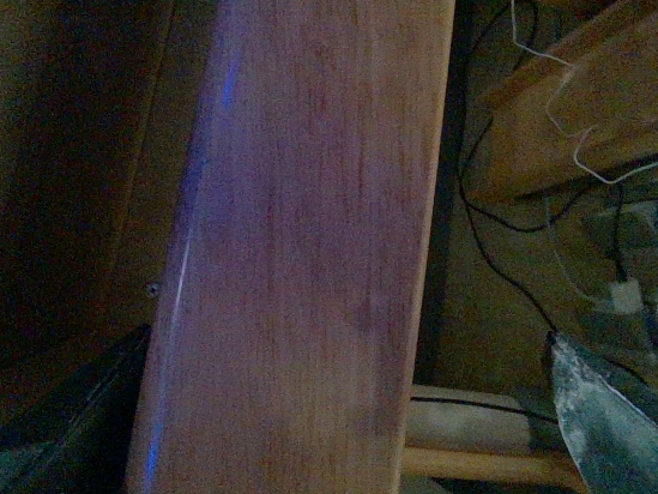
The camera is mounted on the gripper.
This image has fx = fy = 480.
Between the surface at [317, 178] and the surface at [231, 240], how far is it? Answer: 0.018 metres
Tell me how far it is between the wooden board at [309, 241] and the surface at [319, 127]. Not visible? Then just say NOT_FOUND. Answer: 0.020 metres
How much distance separates the camera from the surface at [36, 483]? Answer: 0.062 metres
